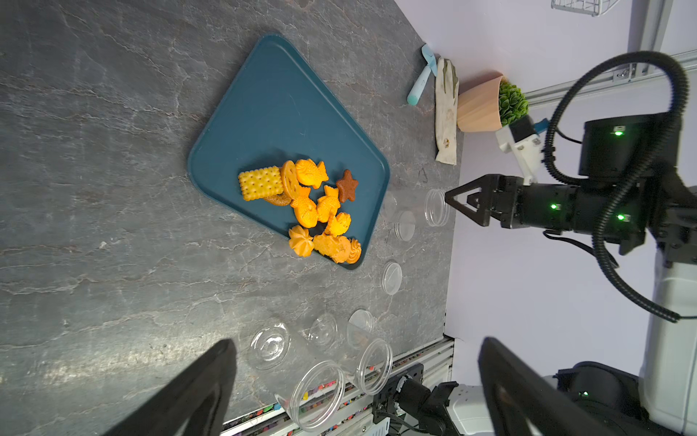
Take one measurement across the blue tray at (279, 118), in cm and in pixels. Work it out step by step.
Real size ≈ 30.9 cm
Opposite edges: (219, 103), (385, 191)
Size in the image = √((385 − 219)² + (191 − 103)²) = 188 px
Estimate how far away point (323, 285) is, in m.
0.40
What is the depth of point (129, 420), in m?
0.06
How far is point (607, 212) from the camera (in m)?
0.24
